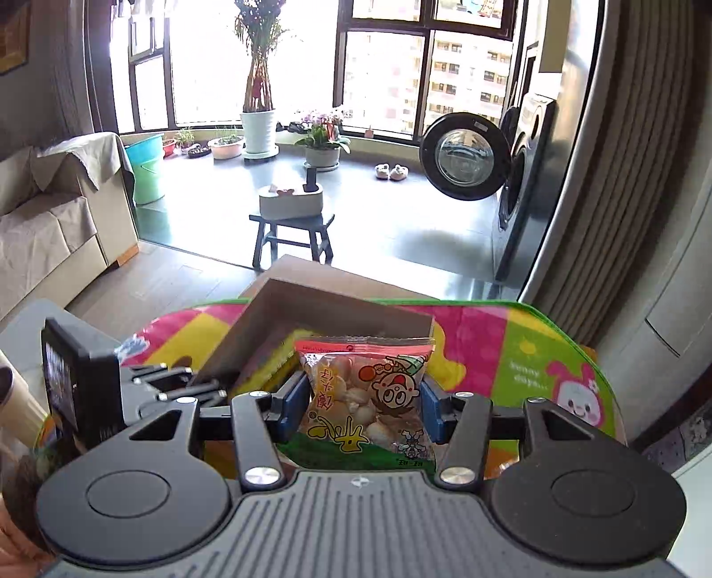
What's the camera's distance to point x=324, y=179 (mm)? Say it as you would aloud. -> Two thousand two hundred four millimetres.
How far is point x=209, y=144 from where the picture was taken (mm)? Say it as you would aloud. -> Two thousand five hundred four millimetres.
Estimate how far from the lens point x=397, y=409 is. Measure in mm. Say it as you would aloud. -> One hundred thirty millimetres.
Which lies at a shorter distance from the camera: point x=340, y=319 or point x=353, y=61? -> Point x=340, y=319.
